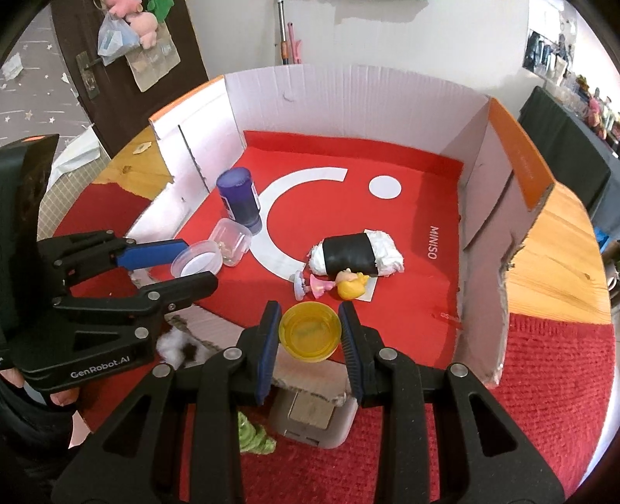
Q1. does the camera sit more than 21 cm from pixel (356, 440)
Yes or no?
A1. no

Q2. is pixel (373, 178) nearer to camera compared to pixel (453, 298)
Yes or no?
A2. no

Q3. Judging by depth only, is pixel (244, 183) nearer to the viewer than pixel (271, 190)? Yes or no?
A3. yes

Q4. Could you figure out which of pixel (191, 374) and pixel (480, 376) is farther away?
A4. Pixel (480, 376) is further.

Q5. What's the distance between pixel (373, 178) and pixel (191, 374)?
A5. approx 22.4 cm

Q6. Find the distance between pixel (271, 190) and pixel (244, 183).
A6. Just about 7.5 cm.

